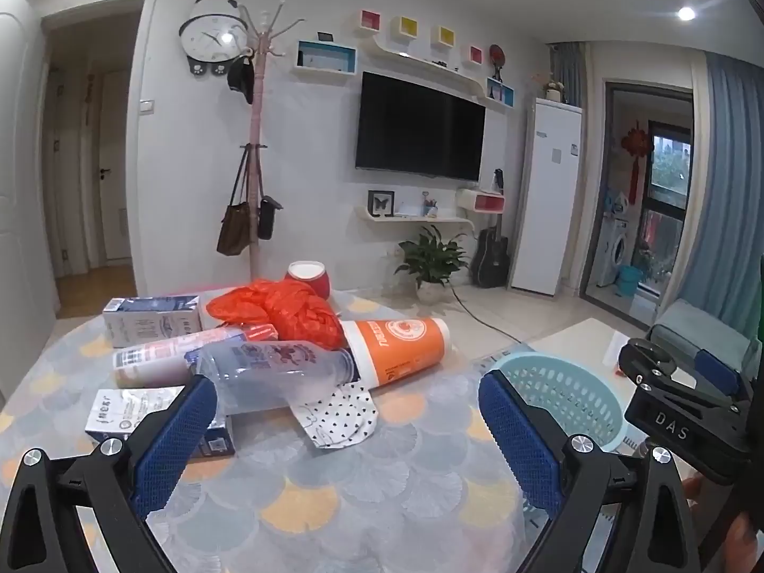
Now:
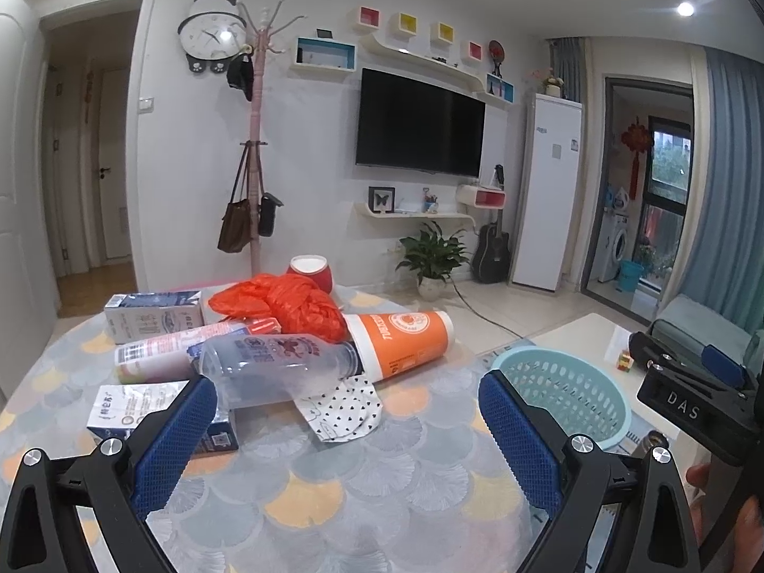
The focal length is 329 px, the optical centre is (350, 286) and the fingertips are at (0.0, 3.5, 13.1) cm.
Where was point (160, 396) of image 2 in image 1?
[158, 400]
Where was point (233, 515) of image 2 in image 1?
[229, 519]
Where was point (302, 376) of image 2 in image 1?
[299, 383]
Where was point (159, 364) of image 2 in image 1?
[156, 369]
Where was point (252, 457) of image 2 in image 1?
[248, 462]
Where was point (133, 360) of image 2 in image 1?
[131, 365]
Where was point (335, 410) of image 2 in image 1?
[331, 416]
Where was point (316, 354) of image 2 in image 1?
[312, 361]
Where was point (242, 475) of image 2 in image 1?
[238, 480]
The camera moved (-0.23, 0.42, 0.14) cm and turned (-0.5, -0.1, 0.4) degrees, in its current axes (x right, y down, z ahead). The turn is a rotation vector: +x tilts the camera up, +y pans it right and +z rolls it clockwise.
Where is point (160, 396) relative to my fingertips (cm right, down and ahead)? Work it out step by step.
Same point in image 1: (158, 400)
Lens distortion: too large to triangulate
Estimated depth ≈ 23.2 cm
Right of the camera ≈ -15.9 cm
Down from the camera ≈ 9.3 cm
Offset = (right, down, depth) − fingertips = (-15.9, 9.3, 23.2) − (0.0, 3.5, 13.1) = (-15.9, 5.8, 10.1) cm
Between the fingers? no
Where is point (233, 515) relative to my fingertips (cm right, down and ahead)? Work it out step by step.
Same point in image 1: (229, 519)
Lens distortion: too large to triangulate
Estimated depth ≈ 18.0 cm
Right of the camera ≈ -8.3 cm
Down from the camera ≈ 16.3 cm
Offset = (right, down, depth) − fingertips = (-8.3, 16.3, 18.0) − (0.0, 3.5, 13.1) = (-8.3, 12.8, 4.9) cm
Between the fingers? no
